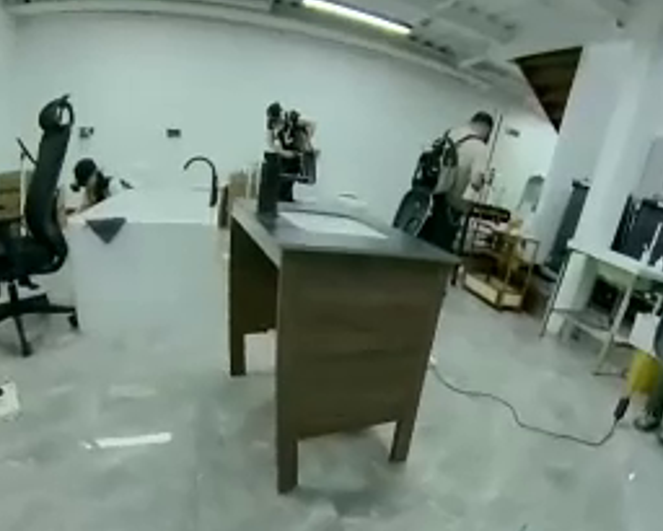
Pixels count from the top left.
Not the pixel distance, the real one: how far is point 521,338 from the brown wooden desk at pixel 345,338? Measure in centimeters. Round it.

Close to 206 cm.

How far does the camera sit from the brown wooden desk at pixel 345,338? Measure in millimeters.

About 1020 mm from the camera.

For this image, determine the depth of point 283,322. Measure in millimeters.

951 mm, roughly.

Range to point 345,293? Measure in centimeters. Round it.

The depth is 99 cm.

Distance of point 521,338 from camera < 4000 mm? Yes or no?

yes

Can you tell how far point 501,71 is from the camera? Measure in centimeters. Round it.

Looks like 514 cm.

